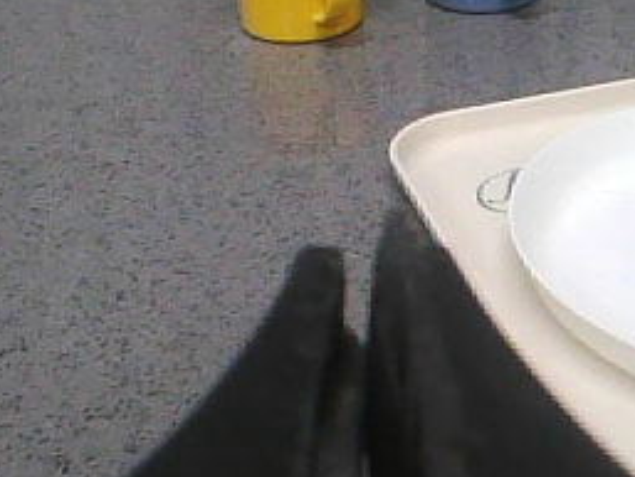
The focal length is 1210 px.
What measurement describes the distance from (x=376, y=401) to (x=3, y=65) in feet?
1.863

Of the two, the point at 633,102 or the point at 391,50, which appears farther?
the point at 391,50

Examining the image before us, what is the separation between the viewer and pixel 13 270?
1.505ft

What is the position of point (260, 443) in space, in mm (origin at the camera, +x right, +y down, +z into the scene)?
(-3, 13, 79)

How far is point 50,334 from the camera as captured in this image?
421 millimetres

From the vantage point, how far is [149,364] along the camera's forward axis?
1.323ft

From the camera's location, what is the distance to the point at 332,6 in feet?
2.005

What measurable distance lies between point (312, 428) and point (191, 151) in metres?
0.457

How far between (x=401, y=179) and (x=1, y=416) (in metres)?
0.173

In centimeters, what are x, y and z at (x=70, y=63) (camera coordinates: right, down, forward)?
(-12.9, -9.1, 63.4)

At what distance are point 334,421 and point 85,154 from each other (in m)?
0.464

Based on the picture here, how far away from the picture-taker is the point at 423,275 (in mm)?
104

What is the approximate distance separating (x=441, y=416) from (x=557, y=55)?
0.536m

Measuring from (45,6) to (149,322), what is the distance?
351 mm

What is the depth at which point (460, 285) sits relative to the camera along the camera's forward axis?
0.104m

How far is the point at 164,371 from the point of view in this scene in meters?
0.399

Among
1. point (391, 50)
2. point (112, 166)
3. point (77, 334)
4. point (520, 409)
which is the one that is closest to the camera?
point (520, 409)

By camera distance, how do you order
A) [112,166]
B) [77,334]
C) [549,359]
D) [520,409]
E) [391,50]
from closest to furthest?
[520,409], [549,359], [77,334], [112,166], [391,50]

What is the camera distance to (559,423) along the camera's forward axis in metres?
0.081

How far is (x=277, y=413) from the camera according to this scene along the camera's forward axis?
8.4 centimetres

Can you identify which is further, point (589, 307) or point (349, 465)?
point (589, 307)

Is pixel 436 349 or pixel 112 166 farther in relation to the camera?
pixel 112 166

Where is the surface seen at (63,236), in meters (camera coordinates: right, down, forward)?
(-0.098, -0.002, 0.477)
